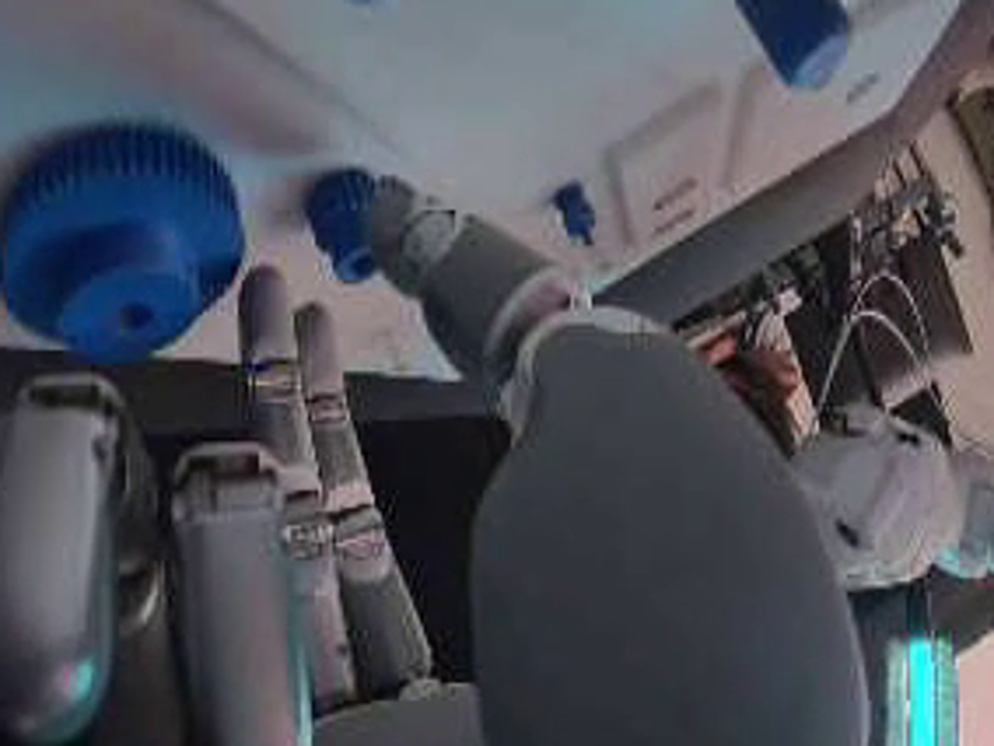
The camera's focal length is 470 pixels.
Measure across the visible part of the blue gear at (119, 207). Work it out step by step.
Real size ≈ 4.5 cm
Edge pixels: (119, 124), (119, 358)
Apparent size = 358 - 124 = 234 px
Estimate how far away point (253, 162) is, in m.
0.102
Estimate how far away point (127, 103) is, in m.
0.071
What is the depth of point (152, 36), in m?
0.063
